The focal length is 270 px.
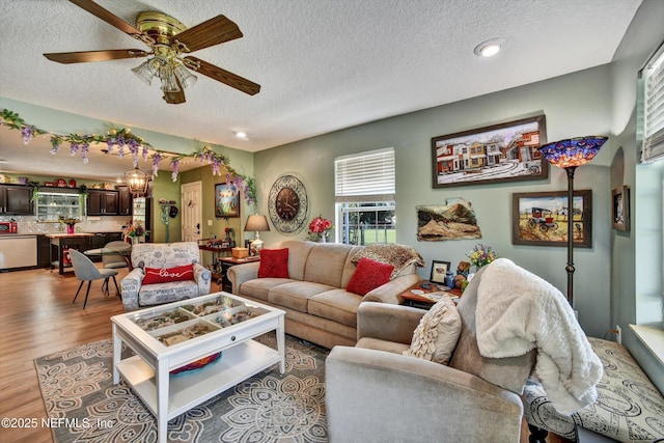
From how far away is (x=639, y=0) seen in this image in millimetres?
1544

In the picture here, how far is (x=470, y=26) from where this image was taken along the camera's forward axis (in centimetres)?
174

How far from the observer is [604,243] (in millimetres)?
2225

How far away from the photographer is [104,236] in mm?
7613

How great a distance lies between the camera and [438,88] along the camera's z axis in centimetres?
260

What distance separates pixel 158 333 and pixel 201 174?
5017 millimetres

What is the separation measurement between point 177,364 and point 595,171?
3.46 m

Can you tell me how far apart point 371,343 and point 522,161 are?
2.22 m

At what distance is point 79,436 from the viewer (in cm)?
156

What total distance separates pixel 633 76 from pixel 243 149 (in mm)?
4806

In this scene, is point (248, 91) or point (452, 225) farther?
point (452, 225)

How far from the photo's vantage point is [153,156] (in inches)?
155

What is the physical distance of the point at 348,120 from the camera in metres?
3.50

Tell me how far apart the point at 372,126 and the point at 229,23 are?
2.45 m

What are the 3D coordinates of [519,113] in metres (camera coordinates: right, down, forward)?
(1.80, -1.04, 2.56)

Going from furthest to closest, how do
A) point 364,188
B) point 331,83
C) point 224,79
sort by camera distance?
point 364,188 > point 331,83 > point 224,79

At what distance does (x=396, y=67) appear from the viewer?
2.23m

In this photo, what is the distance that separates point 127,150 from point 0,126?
125cm

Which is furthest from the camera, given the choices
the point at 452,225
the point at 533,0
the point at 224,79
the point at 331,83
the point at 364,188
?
the point at 364,188

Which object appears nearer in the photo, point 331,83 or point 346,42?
point 346,42

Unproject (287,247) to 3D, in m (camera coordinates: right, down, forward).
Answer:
(-0.61, 0.36, 3.70)

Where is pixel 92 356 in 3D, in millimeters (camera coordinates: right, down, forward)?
(-2203, 1243, 2453)
